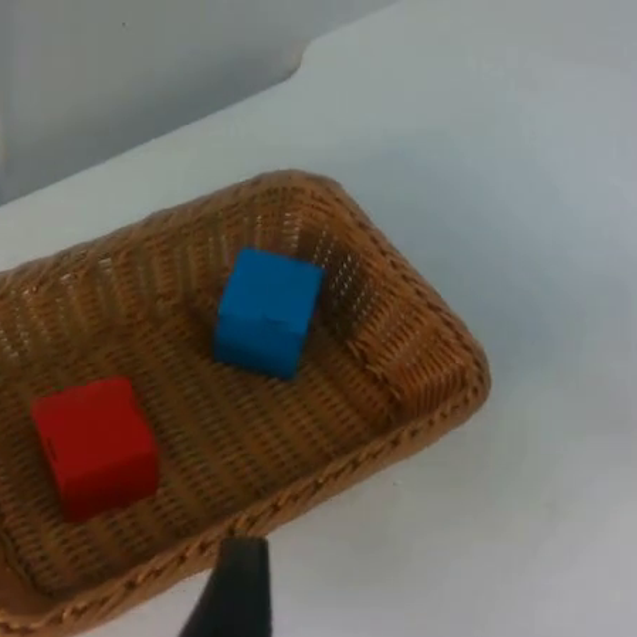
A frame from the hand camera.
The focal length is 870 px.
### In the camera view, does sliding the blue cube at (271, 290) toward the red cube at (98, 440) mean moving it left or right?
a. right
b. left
b. left

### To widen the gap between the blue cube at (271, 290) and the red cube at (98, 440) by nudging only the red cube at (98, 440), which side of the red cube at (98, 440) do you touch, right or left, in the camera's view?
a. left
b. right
b. right

